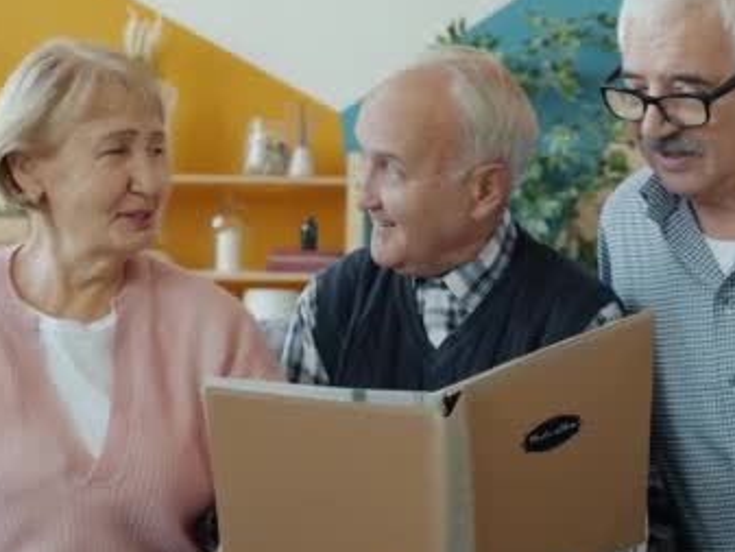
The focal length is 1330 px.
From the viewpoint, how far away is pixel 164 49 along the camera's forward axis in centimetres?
476

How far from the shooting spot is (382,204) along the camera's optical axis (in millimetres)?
1562

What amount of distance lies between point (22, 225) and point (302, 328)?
8.91ft

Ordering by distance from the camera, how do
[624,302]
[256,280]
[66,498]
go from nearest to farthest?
[66,498]
[624,302]
[256,280]

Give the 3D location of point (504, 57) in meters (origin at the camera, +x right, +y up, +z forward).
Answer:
(0.47, 0.75, 4.49)

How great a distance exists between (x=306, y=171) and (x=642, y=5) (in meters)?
3.06

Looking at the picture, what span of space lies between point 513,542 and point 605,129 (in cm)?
330

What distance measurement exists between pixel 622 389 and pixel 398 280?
1.41 ft

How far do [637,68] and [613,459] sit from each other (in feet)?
1.65

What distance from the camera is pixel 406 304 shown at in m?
1.65

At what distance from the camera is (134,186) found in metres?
1.58

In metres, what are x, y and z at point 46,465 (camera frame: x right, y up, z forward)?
(-0.35, -0.21, 1.50)

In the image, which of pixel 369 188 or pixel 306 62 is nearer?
pixel 369 188

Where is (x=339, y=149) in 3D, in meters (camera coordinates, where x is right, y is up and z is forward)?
(-0.10, 0.45, 4.75)

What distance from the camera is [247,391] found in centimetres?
123

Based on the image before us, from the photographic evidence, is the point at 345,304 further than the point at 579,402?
Yes

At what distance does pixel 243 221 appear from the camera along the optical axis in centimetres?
483

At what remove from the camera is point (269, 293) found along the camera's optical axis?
14.5 ft

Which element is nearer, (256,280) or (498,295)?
(498,295)

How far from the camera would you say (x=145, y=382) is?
1.55 metres

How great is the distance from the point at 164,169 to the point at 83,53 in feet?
0.54

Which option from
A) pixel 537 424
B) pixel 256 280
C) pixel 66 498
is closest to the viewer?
pixel 537 424

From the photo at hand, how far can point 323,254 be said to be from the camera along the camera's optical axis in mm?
4550
